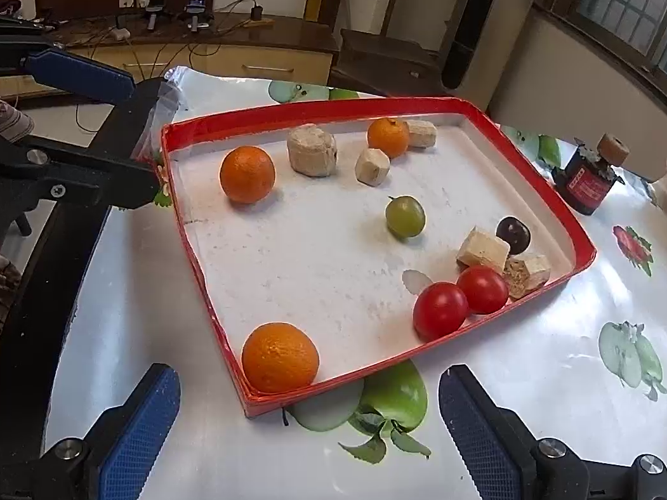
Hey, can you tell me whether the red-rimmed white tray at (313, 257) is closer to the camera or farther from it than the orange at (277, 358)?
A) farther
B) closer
A)
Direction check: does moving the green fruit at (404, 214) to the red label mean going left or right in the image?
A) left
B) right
B)
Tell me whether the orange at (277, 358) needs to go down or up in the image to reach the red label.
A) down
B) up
B)
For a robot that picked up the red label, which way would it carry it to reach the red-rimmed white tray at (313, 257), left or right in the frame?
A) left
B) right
A)
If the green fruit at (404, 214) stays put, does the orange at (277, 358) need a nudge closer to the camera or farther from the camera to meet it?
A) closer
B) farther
B)
